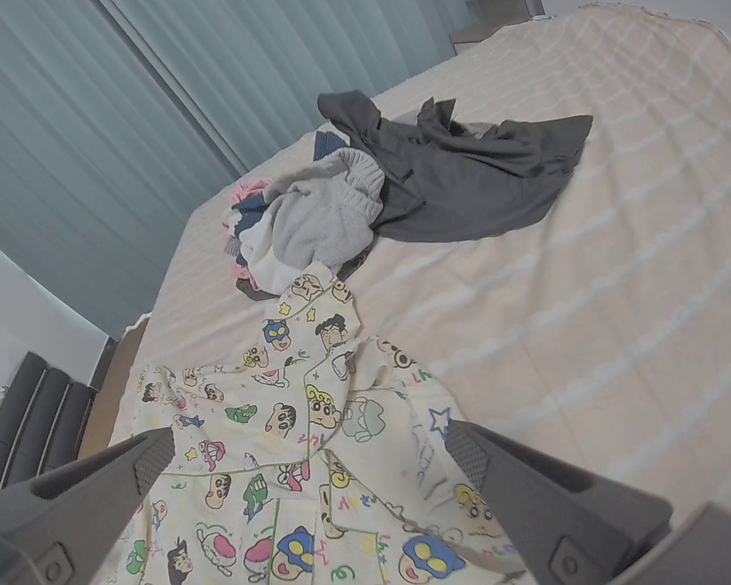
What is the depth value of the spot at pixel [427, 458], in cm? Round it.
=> It's about 22cm away.
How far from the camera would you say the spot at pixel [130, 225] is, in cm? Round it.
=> Its depth is about 126cm.
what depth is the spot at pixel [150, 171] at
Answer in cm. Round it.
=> Roughly 114cm from the viewpoint.
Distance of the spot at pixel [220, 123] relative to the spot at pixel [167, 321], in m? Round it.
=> About 1.05m, straight-line.
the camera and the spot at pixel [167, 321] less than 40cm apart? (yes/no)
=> No.
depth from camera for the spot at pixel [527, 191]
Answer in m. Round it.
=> Maybe 0.35m.
